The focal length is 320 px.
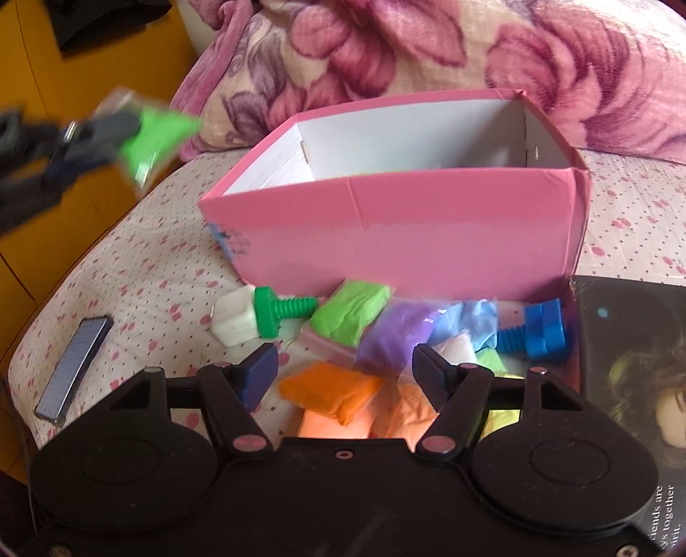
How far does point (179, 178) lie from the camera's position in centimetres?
65.5

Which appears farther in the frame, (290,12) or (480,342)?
(290,12)

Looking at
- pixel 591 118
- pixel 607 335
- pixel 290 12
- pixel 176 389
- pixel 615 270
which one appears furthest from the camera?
pixel 290 12

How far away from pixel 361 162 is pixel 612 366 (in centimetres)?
35.0

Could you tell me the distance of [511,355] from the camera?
17.2 centimetres

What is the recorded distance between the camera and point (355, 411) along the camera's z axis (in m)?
0.163

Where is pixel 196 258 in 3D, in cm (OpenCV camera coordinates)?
(-18.9, -2.5, 37.5)

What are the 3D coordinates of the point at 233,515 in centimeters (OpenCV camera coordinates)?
(-1.8, 3.8, 3.8)

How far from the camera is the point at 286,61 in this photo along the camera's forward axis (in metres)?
0.492

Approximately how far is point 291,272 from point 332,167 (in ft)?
0.667

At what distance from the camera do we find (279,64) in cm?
51.0

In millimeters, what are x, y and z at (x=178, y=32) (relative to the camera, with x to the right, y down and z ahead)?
(-787, -1156, 1010)

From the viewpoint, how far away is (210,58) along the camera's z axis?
23.85 inches

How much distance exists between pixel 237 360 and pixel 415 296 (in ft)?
0.488

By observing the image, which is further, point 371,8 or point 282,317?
point 371,8

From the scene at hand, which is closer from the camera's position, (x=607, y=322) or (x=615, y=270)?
(x=607, y=322)

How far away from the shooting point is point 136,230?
1.737 ft

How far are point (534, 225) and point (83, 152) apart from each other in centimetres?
24.6

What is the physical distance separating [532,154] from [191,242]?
44.8 cm

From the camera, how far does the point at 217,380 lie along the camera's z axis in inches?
3.19

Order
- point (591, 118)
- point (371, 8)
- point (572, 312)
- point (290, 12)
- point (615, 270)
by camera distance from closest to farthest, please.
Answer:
1. point (572, 312)
2. point (615, 270)
3. point (591, 118)
4. point (371, 8)
5. point (290, 12)

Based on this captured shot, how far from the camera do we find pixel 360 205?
194mm

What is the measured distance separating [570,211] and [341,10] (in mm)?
510
